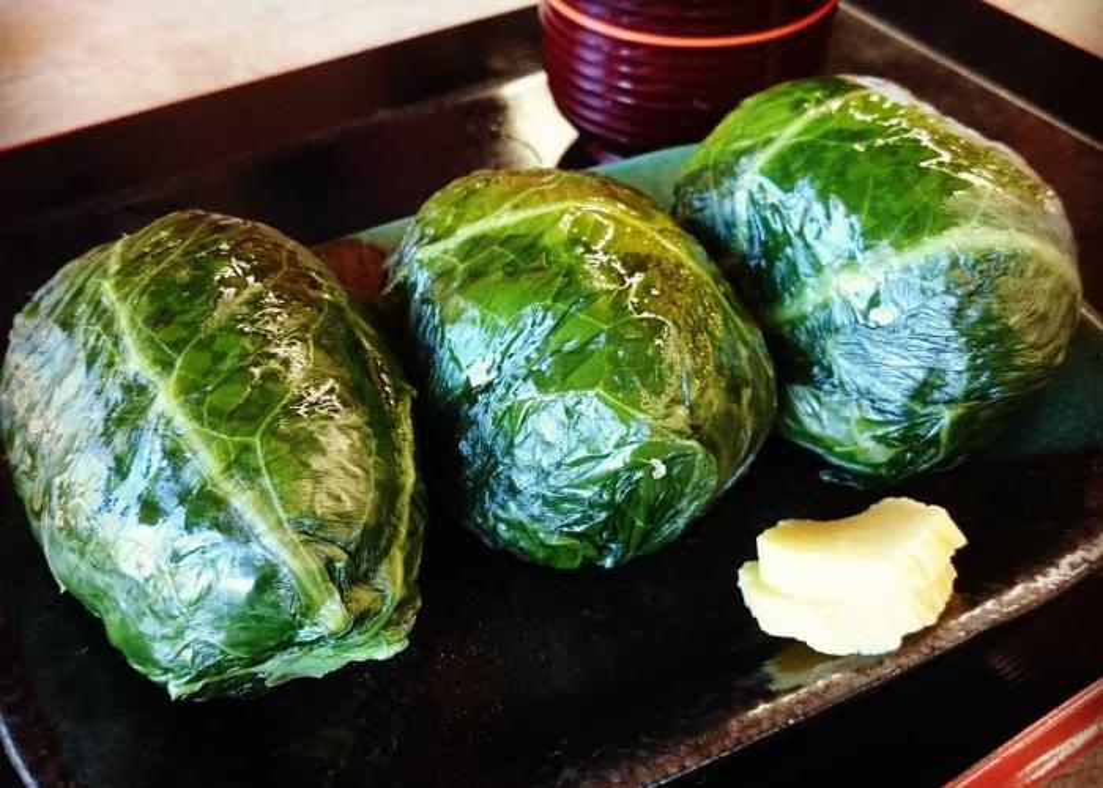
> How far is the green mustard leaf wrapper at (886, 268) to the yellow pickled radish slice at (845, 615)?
61 millimeters
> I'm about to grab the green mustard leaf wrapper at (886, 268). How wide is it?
75 millimeters
